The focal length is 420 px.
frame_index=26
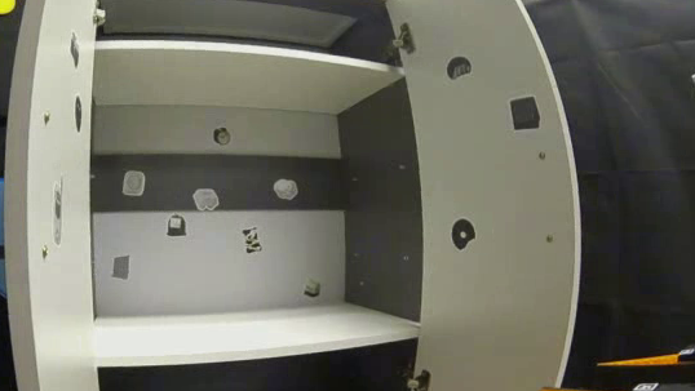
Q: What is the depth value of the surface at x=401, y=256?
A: about 26.9 inches
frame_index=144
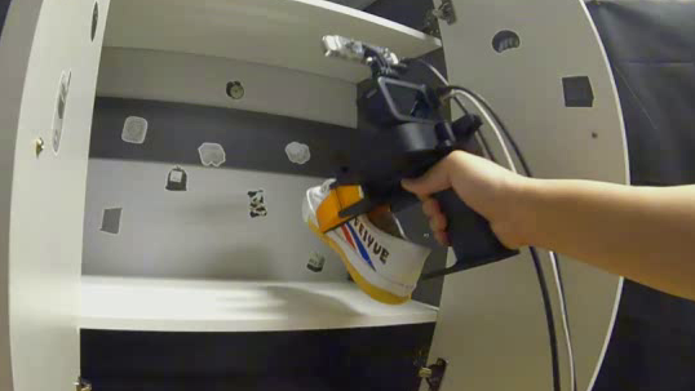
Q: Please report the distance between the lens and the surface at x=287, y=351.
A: about 27.5 inches
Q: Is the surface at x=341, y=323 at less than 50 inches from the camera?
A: yep
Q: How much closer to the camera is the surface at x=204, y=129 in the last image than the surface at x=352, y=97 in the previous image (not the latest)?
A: 4.5 inches
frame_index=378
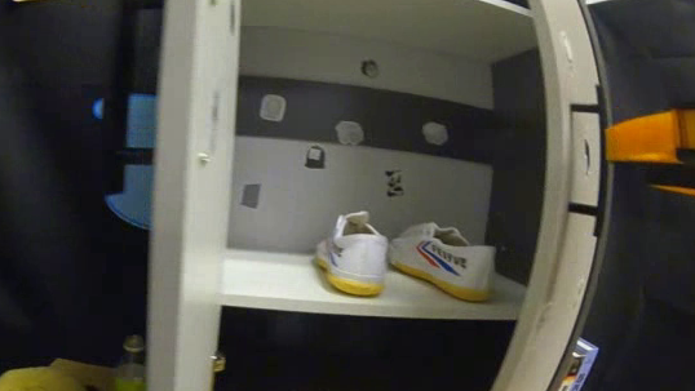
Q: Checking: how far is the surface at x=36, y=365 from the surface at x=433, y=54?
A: about 44.4 inches
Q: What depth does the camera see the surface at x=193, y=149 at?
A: about 6.4 inches
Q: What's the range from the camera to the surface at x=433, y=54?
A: about 29.8 inches
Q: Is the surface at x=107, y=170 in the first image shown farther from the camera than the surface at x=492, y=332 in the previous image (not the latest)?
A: yep
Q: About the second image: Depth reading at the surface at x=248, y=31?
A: about 23.6 inches
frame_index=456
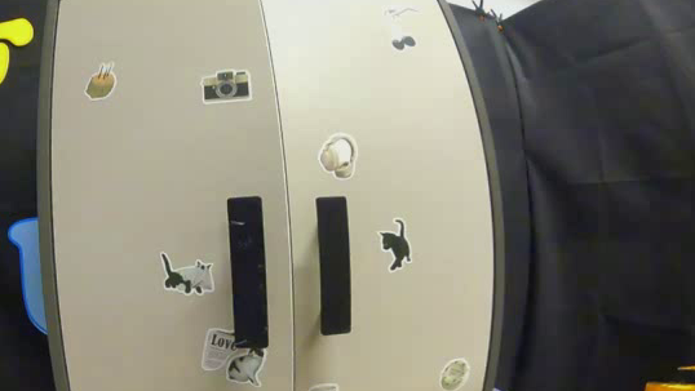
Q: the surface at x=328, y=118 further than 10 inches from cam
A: yep
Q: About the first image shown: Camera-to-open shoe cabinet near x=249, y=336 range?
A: about 20.7 inches
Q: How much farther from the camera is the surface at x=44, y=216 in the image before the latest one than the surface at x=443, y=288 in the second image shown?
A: 3.6 inches
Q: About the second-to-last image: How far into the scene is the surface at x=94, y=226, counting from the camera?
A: about 26.6 inches
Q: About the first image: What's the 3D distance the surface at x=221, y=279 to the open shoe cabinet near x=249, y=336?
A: about 9.1 inches
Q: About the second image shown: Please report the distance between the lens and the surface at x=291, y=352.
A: about 27.7 inches
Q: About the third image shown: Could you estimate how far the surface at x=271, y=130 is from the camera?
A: about 27.4 inches
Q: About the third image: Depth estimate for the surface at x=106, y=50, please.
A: about 26.6 inches
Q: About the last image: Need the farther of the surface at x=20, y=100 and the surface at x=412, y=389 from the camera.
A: the surface at x=20, y=100
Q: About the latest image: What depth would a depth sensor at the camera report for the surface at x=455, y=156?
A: about 16.0 inches
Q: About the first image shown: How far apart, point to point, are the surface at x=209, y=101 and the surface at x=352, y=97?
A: about 10.7 inches
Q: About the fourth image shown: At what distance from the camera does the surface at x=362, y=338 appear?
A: about 14.0 inches
